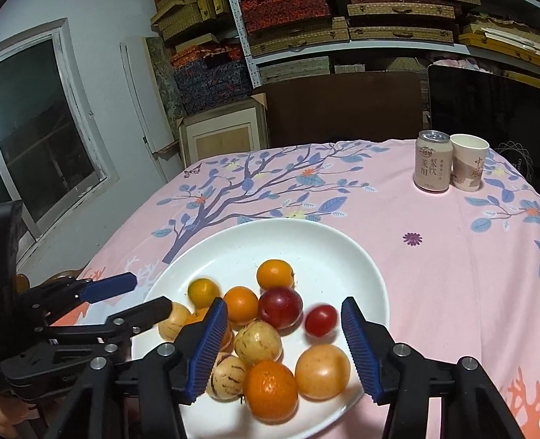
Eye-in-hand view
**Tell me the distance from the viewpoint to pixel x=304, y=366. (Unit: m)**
~0.150 meters

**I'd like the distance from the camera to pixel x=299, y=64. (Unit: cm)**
~113.0 centimeters

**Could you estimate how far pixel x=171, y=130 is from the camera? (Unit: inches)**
~60.7 inches

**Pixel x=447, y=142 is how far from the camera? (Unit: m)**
~0.289 meters

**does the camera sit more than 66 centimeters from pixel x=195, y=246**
No

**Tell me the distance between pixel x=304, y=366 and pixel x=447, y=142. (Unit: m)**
~0.360 meters

